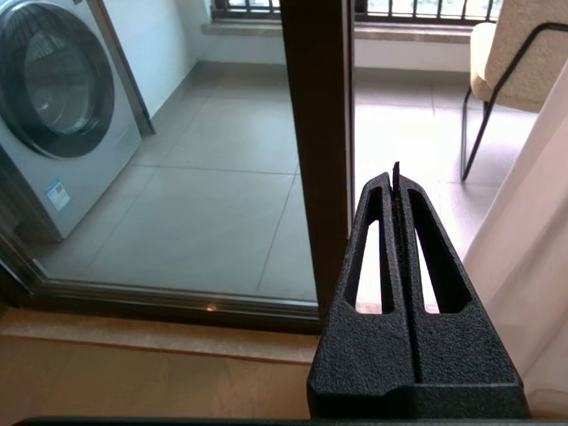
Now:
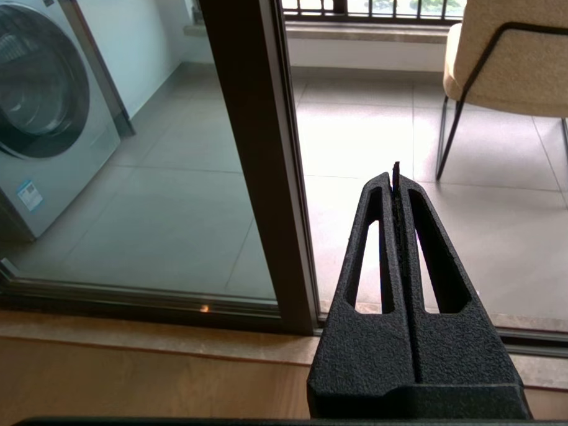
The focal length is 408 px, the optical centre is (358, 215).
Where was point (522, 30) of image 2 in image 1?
[559, 30]
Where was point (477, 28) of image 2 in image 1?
[512, 28]
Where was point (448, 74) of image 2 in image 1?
[476, 75]
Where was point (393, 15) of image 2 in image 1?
[413, 14]
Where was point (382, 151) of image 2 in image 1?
[403, 151]
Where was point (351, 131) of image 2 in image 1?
[374, 131]
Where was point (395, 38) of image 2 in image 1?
[415, 37]
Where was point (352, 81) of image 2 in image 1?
[376, 80]
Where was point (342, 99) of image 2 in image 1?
[366, 98]
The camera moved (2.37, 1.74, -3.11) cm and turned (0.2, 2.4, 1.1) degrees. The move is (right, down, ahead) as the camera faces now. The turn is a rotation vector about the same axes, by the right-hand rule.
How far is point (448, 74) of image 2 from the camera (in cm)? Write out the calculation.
Match in image 1: (476, 75)
Lens distortion: small
With the camera's turn undone = (476, 75) rotated by (-0.2, -2.4, -1.1) degrees = (455, 76)
Shift in x = 455 - 448 = 7 px, too small to triangulate
Depth ≈ 156.8 cm
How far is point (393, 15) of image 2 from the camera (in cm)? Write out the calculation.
Match in image 1: (413, 14)
Lens distortion: small
With the camera's turn undone = (413, 14) rotated by (-0.2, -2.4, -1.1) degrees = (392, 16)
Shift in x = 392 - 393 = -1 px, too small to triangulate
Depth ≈ 219.6 cm
